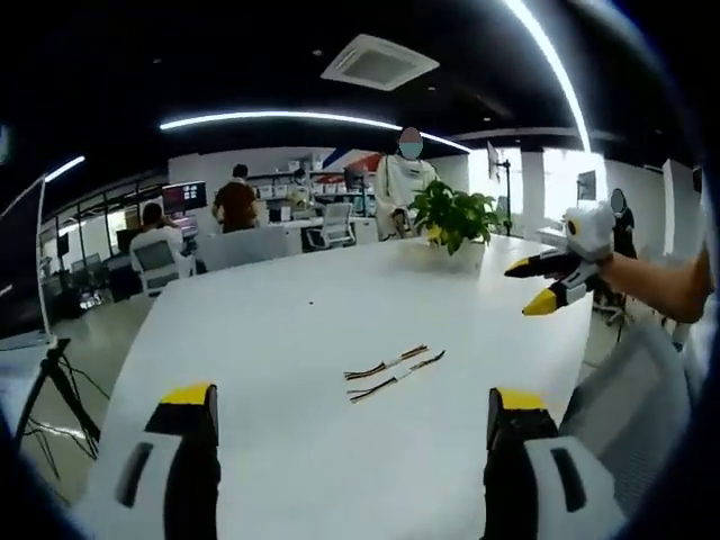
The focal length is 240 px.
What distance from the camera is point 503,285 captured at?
2.201 ft

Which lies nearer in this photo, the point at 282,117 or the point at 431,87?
the point at 431,87

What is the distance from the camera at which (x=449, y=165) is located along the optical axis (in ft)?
18.356

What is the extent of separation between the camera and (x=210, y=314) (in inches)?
21.91

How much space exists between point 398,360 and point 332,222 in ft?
9.454

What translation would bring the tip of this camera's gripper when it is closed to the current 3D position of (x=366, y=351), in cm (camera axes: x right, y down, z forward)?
(2.0, 7.5, 28.2)

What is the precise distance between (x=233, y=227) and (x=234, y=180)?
52.6 cm

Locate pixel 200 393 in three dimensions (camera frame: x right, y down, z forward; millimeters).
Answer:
(-66, 48, 76)

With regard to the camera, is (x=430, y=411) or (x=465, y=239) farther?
(x=465, y=239)

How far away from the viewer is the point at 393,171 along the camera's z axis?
62.61 inches

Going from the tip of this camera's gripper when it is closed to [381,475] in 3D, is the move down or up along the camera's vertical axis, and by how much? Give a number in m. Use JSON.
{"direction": "down", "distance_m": 0.151}

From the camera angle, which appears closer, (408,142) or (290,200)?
(408,142)

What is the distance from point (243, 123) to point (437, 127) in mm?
4111

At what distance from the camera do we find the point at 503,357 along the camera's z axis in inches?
13.76

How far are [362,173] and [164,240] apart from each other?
364.3 centimetres

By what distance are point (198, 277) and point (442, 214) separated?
3.431 feet

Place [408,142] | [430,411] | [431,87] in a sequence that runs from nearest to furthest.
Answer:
1. [430,411]
2. [408,142]
3. [431,87]

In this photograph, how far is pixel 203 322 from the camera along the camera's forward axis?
0.509 meters

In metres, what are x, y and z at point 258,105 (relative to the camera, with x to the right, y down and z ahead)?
(-1.600, -2.855, 2.842)

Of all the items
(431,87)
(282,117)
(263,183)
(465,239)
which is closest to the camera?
(465,239)

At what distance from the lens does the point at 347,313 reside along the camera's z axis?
21.80 inches

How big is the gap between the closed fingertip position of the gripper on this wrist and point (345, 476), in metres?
0.165

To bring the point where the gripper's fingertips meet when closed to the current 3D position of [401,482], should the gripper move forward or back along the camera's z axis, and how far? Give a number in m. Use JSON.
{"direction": "forward", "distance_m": 0.050}

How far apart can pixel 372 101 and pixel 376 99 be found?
91mm

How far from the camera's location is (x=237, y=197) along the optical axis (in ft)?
7.127

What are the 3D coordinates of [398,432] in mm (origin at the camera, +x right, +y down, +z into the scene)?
(51, 182, 240)

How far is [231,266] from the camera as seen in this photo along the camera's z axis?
43.58 inches
